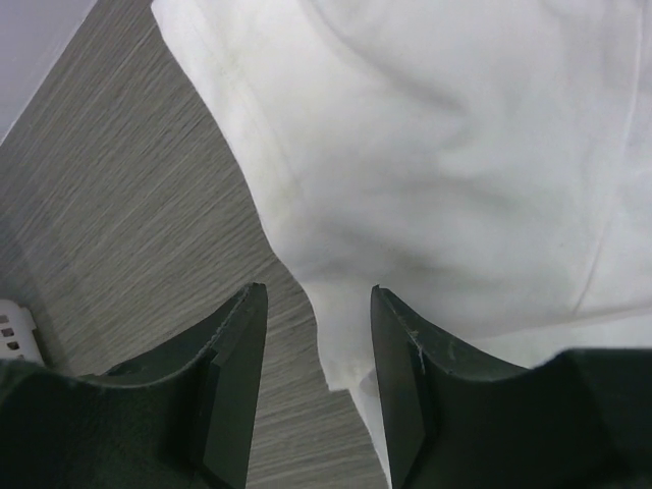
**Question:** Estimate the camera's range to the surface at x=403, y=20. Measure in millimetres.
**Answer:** Roughly 140mm

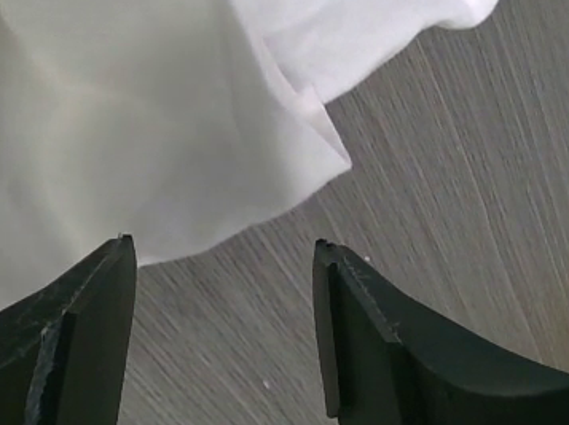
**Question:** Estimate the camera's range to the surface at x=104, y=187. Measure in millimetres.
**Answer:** Roughly 179mm

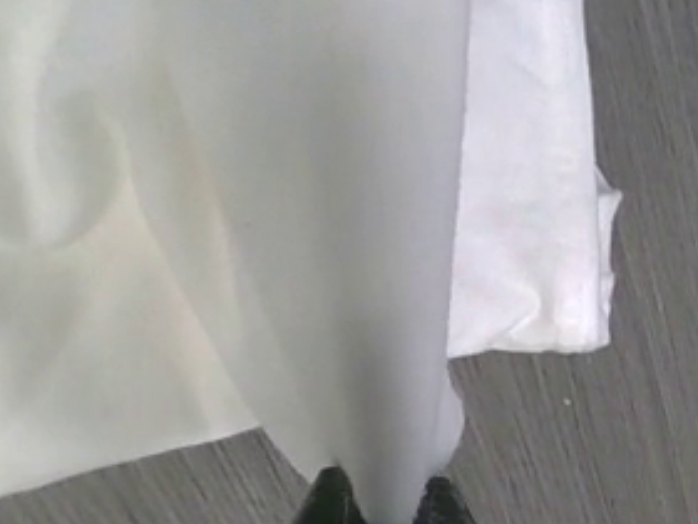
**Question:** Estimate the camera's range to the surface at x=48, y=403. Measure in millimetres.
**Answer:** Roughly 211mm

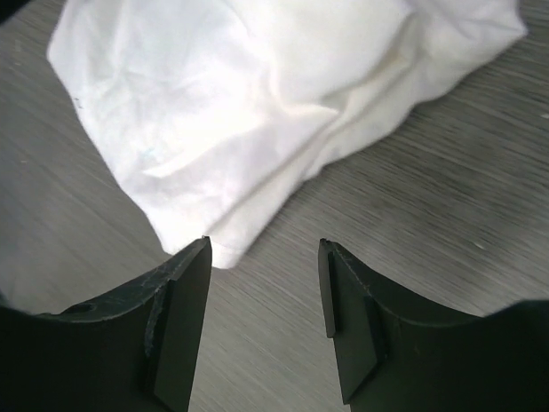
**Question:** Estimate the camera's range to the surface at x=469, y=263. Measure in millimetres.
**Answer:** Roughly 174mm

